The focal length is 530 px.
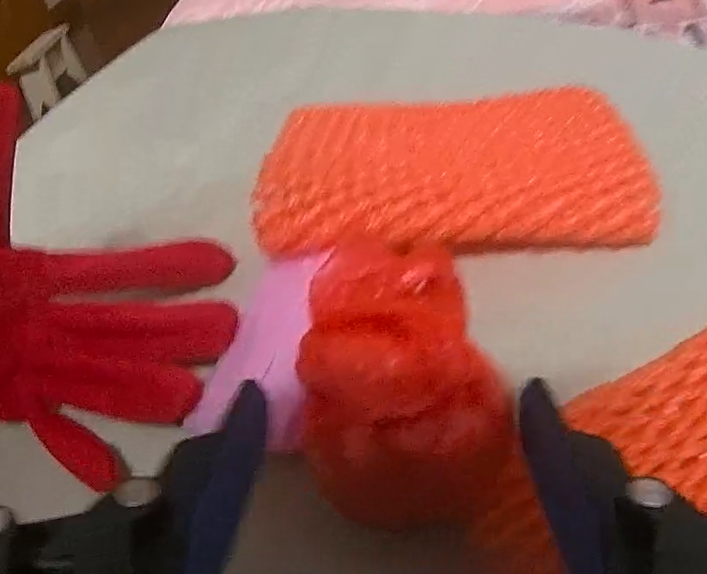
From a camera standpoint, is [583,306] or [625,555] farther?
[583,306]

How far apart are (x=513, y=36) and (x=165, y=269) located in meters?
0.254

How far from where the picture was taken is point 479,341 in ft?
0.538

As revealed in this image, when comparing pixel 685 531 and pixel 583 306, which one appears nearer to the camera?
pixel 685 531

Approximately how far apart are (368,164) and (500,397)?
0.112 m

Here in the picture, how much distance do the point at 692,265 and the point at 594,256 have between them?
39mm

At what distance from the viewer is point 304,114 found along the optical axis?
0.757 feet

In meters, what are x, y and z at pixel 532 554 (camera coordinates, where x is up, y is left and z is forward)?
(-0.064, -0.041, 0.108)

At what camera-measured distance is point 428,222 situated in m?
0.176

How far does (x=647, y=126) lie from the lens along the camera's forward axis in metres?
0.218

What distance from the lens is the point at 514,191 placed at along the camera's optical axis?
0.580ft

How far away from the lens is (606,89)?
0.244 metres

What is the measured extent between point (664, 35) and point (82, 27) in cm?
316.3

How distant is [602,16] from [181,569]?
674mm

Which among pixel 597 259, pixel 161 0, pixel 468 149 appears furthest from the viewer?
pixel 161 0

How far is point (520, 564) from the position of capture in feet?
0.356

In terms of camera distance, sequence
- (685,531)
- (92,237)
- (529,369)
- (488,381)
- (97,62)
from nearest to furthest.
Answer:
(685,531) < (488,381) < (529,369) < (92,237) < (97,62)

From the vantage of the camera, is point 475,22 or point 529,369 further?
point 475,22

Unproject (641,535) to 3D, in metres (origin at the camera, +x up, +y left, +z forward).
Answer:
(-0.039, -0.043, 0.065)

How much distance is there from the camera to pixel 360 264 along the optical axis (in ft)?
0.494

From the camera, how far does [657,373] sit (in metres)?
0.129

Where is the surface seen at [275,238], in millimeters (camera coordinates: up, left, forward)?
(17, 27, 183)
